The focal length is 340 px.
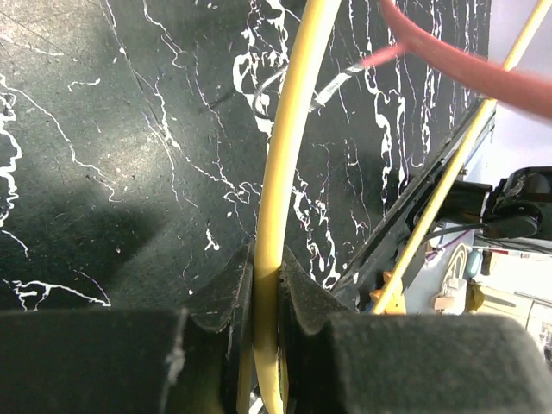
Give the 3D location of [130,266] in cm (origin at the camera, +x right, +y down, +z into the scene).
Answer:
(-6.8, 2.8, 16.4)

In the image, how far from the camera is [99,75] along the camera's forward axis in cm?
13.8

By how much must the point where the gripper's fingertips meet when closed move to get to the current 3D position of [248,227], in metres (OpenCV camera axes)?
(-0.012, -0.007, 0.069)

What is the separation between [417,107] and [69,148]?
1.188 ft

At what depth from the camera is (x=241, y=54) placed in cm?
18.9

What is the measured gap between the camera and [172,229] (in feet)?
0.58

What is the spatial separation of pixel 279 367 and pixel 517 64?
2.256 feet

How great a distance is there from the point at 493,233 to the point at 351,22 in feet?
1.08

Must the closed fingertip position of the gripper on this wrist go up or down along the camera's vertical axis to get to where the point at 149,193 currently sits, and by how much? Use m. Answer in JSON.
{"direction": "up", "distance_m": 0.026}

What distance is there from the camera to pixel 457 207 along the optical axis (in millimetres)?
457

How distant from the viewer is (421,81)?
0.38m

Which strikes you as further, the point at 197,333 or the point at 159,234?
the point at 159,234

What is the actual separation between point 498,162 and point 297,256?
62.9 centimetres

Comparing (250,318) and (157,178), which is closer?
(250,318)

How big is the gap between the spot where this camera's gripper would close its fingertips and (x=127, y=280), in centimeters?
7.1

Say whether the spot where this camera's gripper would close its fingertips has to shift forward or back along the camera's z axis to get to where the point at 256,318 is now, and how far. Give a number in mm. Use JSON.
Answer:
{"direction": "back", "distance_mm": 35}

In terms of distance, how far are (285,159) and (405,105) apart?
31.1 centimetres

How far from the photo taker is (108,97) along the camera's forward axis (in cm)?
14.2

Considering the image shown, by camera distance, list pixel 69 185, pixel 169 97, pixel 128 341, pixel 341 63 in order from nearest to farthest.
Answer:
pixel 128 341, pixel 69 185, pixel 169 97, pixel 341 63

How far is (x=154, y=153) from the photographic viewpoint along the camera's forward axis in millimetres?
162

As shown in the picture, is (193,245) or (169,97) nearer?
(169,97)

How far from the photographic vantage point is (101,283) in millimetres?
155

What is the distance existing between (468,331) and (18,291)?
15.5cm

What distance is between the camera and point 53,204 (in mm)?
134

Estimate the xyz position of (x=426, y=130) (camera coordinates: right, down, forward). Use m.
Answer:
(0.194, -0.097, 0.416)

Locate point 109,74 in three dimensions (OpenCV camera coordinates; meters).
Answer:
(-0.067, -0.056, 0.140)

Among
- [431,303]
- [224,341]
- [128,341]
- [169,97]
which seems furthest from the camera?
[431,303]
